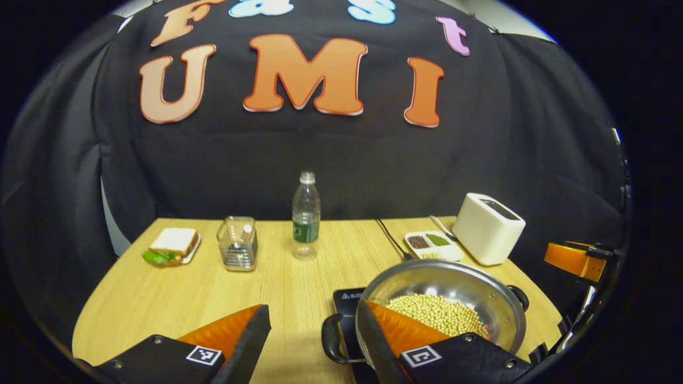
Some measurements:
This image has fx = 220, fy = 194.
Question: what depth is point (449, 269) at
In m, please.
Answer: 0.282 m

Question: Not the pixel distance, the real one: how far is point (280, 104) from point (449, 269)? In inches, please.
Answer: 24.4 in

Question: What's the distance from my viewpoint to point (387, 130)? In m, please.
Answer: 0.639 m

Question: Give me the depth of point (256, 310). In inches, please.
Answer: 4.5 in

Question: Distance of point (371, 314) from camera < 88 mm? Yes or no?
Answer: no

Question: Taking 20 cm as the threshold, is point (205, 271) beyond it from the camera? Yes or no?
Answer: yes

